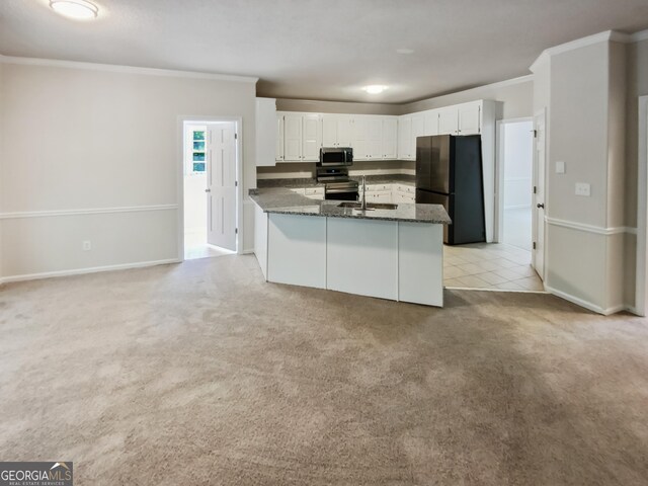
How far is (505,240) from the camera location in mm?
7035

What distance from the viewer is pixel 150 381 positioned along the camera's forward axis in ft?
8.82

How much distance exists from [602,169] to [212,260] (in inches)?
186

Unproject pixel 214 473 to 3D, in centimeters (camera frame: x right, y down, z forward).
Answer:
(-49, 103, 187)

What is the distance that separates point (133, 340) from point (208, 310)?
80 cm

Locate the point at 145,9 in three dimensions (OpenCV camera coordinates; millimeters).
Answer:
(-1401, -1829, 3271)

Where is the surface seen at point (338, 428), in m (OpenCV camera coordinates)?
(0.08, 0.98, 2.20)

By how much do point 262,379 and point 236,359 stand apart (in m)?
0.35

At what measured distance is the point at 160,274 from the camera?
5191mm

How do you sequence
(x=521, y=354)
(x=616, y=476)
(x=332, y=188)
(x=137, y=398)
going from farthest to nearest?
(x=332, y=188) → (x=521, y=354) → (x=137, y=398) → (x=616, y=476)

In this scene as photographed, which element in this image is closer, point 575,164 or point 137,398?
point 137,398

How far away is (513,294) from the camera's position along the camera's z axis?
4414 mm

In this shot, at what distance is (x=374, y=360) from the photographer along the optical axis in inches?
116

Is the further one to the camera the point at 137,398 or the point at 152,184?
the point at 152,184

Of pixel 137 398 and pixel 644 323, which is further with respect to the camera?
pixel 644 323

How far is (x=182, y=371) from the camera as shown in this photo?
9.27 feet

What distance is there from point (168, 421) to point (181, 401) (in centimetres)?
21

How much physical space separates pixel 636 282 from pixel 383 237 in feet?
7.71

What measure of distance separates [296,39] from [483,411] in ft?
11.8

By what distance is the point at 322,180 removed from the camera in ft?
26.1

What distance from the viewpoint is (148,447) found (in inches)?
80.7

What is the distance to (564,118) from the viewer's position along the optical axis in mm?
4152

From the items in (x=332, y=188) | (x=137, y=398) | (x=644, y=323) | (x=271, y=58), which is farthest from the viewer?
(x=332, y=188)
